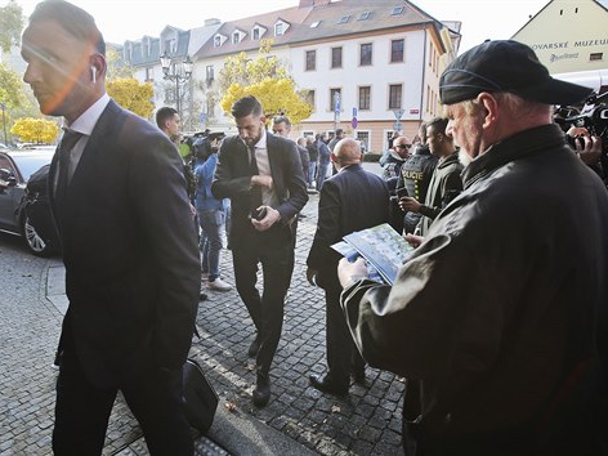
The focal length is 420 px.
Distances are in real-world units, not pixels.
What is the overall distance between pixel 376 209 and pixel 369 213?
0.27ft

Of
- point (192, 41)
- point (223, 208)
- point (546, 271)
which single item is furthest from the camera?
point (192, 41)

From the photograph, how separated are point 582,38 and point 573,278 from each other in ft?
128

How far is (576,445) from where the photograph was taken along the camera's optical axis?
47.6 inches

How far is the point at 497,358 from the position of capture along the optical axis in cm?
120

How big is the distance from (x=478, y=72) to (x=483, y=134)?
0.18 m

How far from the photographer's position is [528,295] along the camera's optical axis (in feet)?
3.71

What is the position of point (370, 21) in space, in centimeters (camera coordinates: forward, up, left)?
(3690, 1773, -562)

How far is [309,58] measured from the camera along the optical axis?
39917 millimetres

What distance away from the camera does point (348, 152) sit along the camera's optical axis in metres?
3.28

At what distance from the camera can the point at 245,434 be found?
2.74m

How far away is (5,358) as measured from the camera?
3579 millimetres

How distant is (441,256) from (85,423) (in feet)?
5.16

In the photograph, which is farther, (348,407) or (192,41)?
(192,41)

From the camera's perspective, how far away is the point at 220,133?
6035 millimetres

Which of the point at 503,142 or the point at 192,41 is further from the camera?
the point at 192,41

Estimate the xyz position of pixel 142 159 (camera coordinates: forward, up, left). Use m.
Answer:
(1.54, 0.26, 0.60)

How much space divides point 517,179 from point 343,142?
227cm

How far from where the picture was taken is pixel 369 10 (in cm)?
3813

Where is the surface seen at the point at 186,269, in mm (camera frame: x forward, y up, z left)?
(1603, -161, 454)

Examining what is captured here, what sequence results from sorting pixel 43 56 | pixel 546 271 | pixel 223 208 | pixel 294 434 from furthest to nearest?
pixel 223 208 > pixel 294 434 > pixel 43 56 > pixel 546 271

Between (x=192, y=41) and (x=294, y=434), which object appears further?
(x=192, y=41)

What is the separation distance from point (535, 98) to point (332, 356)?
8.03 feet
